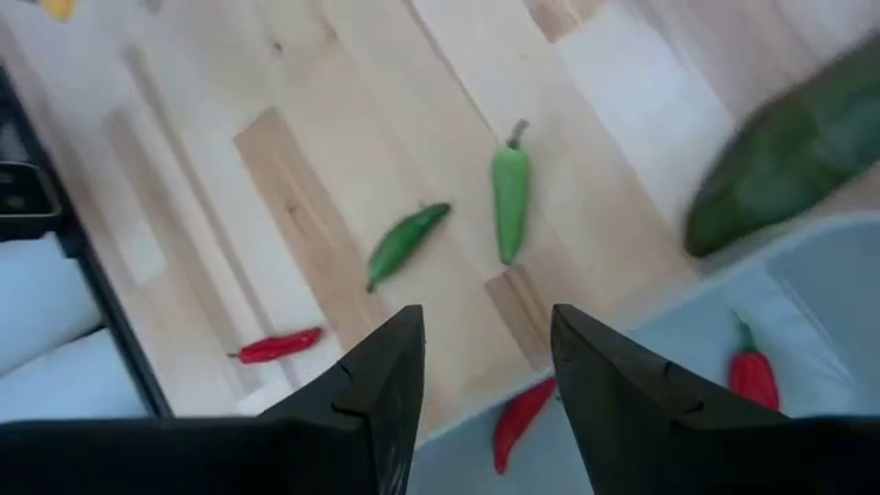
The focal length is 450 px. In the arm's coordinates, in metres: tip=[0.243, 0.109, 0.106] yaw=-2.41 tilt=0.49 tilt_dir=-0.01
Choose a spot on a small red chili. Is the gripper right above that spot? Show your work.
Small red chili: pixel (750, 377)
Going straight down, the gripper lands at: (553, 282)
Gap right in the image ≈ 0.079 m
Gap up in the image ≈ -0.035 m
Image right, in the arm's axes = (cos(yaw), sin(yaw)) = (cos(-2.41), sin(-2.41)) = (-0.744, -0.668)
Image up, in the arm's axes = (-sin(yaw), cos(yaw)) = (0.668, -0.744)
Move = gap right · image right + gap up · image up = 0.079 · (-0.744, -0.668) + (-0.035) · (0.668, -0.744) = (-0.082, -0.027) m
Target = tip + move = (0.243, 0.109) + (-0.082, -0.027) = (0.161, 0.082) m
Length of the move = √((-0.082)² + (-0.027)²) = 0.086 m
Lined up (within 0.02 m)? 0.086 ≥ 0.02, so no
